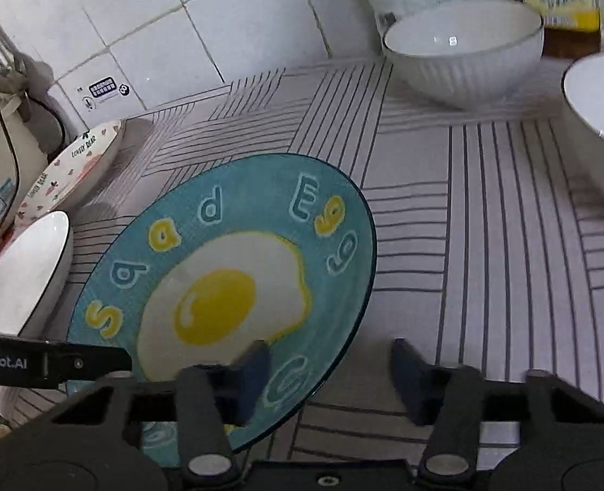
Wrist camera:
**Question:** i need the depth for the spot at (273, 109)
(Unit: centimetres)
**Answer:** about 38.1 centimetres

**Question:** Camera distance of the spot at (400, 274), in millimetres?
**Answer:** about 200 millimetres

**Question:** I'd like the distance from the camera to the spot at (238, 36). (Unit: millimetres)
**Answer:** about 439 millimetres

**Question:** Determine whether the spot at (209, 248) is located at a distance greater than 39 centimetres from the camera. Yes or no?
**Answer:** no

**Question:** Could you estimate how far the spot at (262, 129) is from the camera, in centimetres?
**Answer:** about 36.0 centimetres

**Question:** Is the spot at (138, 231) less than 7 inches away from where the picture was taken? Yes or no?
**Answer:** no

